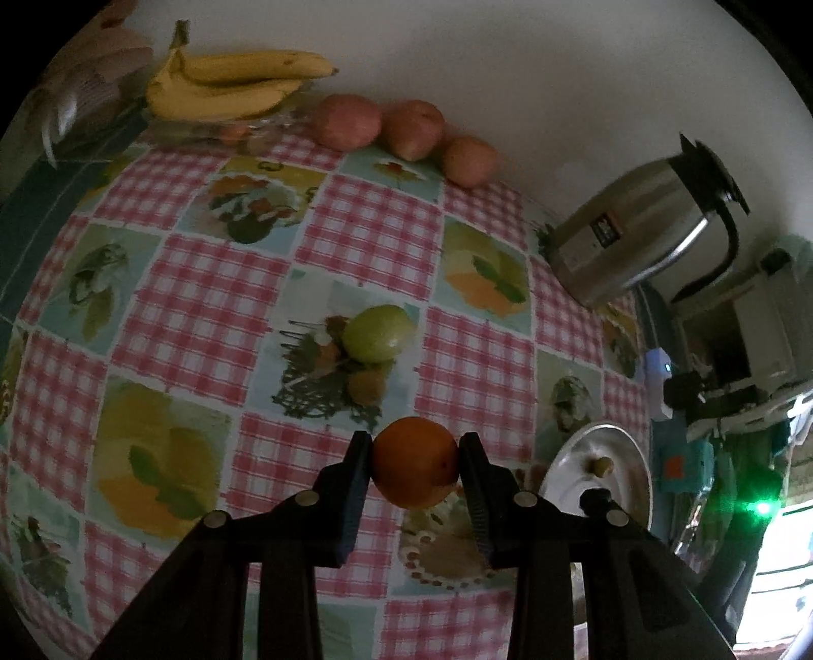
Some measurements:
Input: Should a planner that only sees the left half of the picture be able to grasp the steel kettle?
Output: No
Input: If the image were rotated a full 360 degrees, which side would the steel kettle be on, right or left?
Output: Right
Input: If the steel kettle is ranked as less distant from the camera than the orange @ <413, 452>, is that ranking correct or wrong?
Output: Wrong
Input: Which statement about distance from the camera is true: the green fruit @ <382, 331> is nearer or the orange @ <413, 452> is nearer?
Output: The orange is nearer
